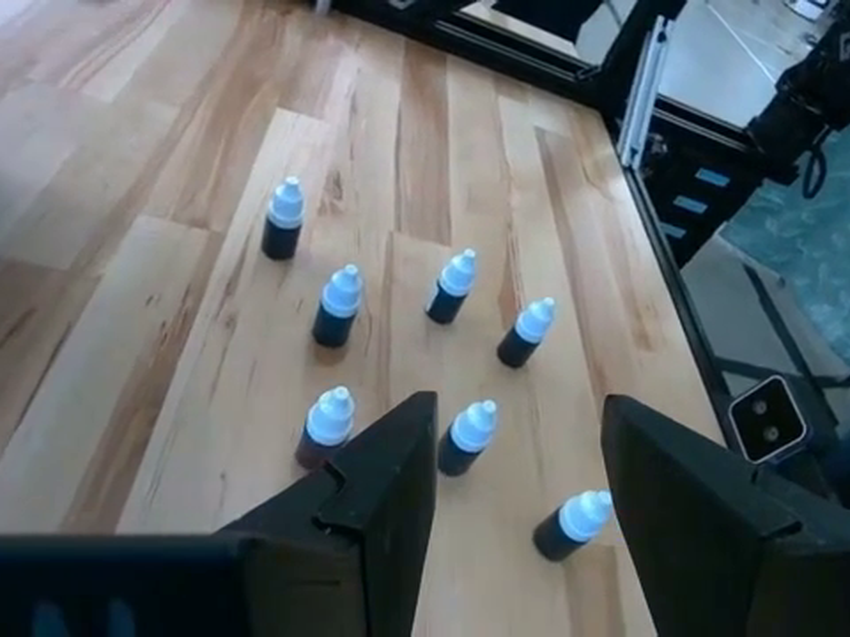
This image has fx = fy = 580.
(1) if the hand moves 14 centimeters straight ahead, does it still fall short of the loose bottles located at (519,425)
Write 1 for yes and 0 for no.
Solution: 1
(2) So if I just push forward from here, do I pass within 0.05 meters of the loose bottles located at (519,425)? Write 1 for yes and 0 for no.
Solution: 0
